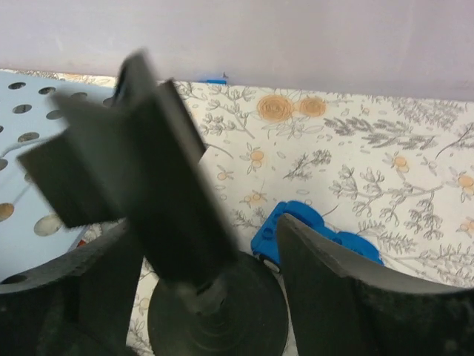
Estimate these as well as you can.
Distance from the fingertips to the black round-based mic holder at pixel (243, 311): 12cm.
